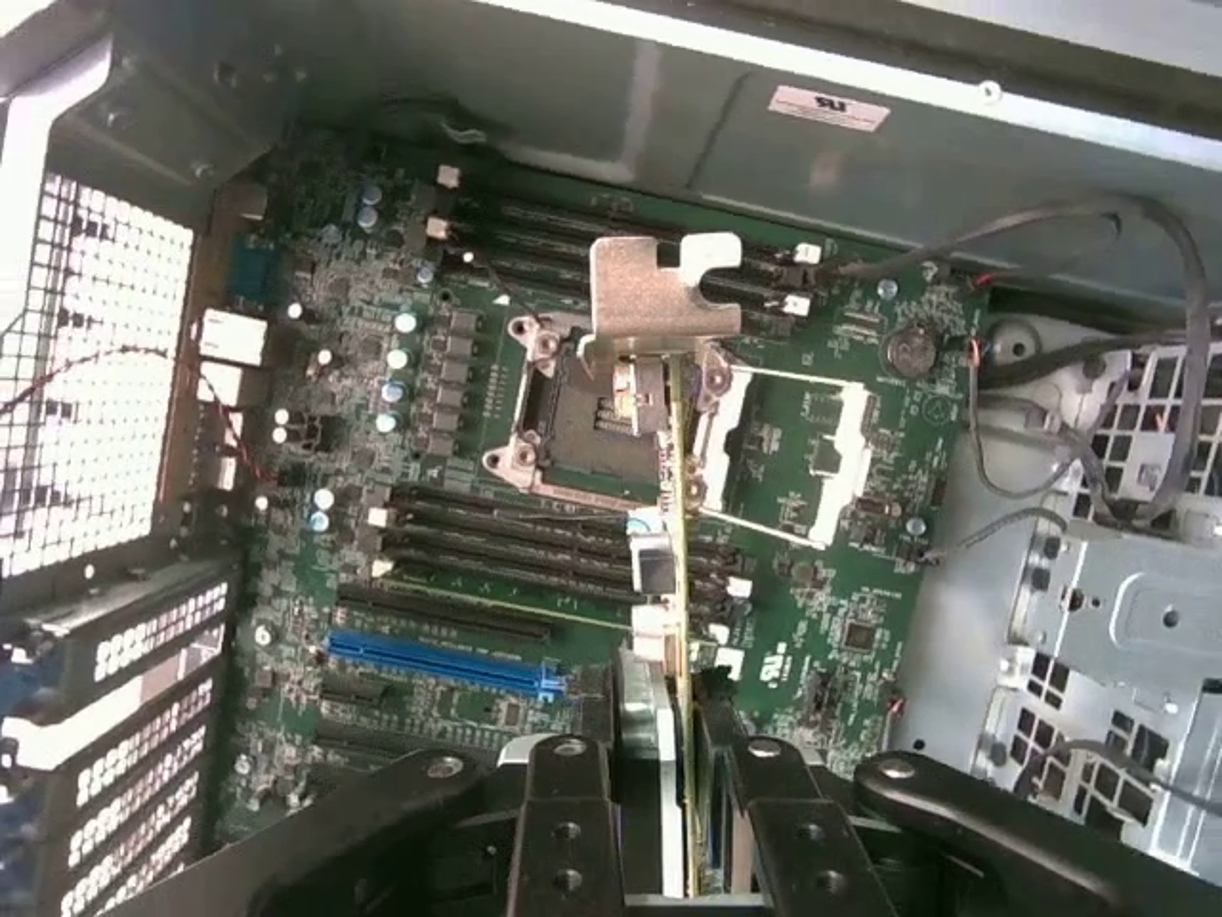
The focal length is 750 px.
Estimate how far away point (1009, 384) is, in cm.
33.2
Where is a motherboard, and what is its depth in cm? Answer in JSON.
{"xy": [455, 472], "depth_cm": 31.4}
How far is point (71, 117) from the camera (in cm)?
17.6
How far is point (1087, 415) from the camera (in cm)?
33.2
